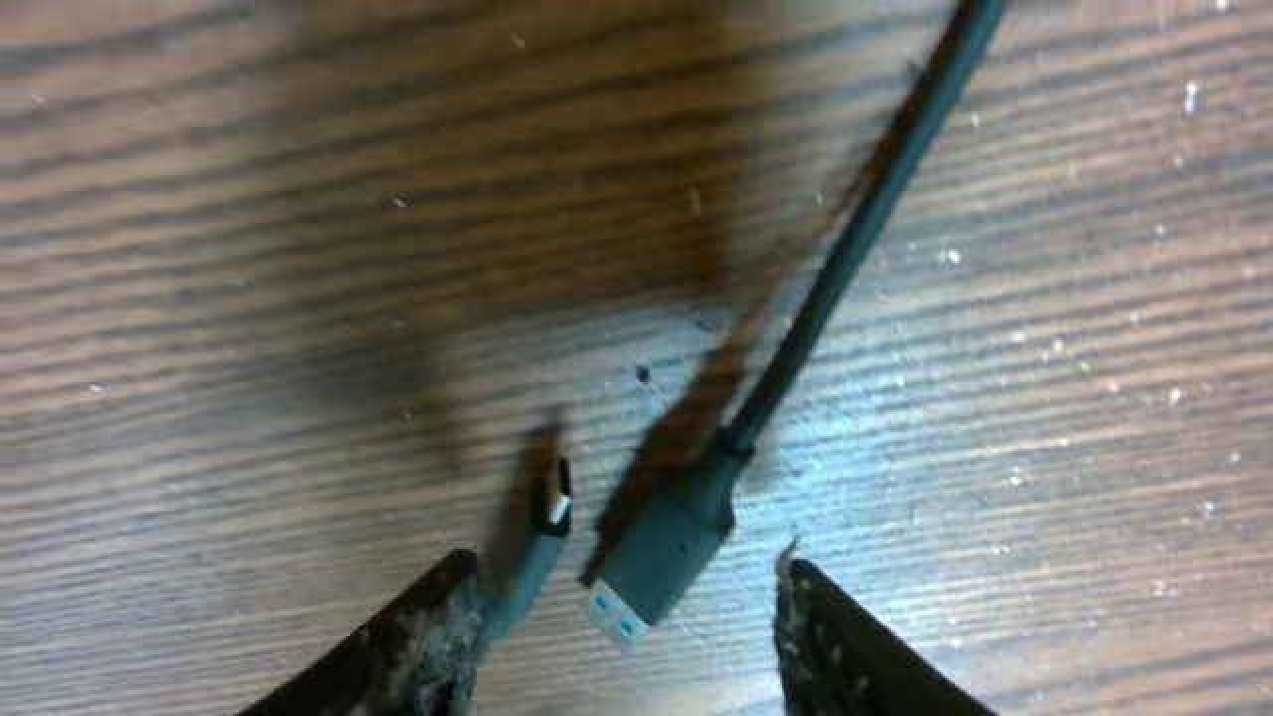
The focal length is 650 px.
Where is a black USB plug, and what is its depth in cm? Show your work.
Location: (679, 530)
Endpoints: (638, 513), (706, 565)
Size in pixels = sqrt((706 - 638)^2 + (565 - 513)^2) = 86 px
Real size ≈ 1.3 cm
Distance from the camera = focal length * real size / size in pixels = 650 * 1.3 / 86 = 9.8 cm
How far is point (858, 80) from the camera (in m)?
0.08
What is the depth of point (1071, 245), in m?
0.09
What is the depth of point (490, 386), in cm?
9.8
